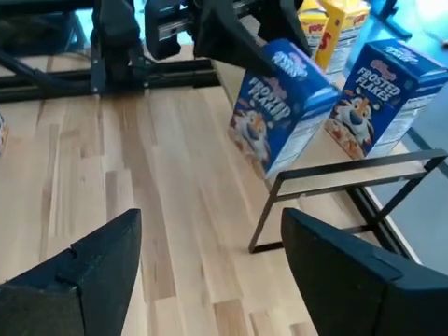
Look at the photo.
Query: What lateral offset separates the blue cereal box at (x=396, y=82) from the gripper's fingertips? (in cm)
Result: 19.3 right
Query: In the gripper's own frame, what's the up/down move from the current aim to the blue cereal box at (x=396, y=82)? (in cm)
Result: 3.1 up
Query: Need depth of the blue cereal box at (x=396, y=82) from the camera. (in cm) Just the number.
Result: 29.4
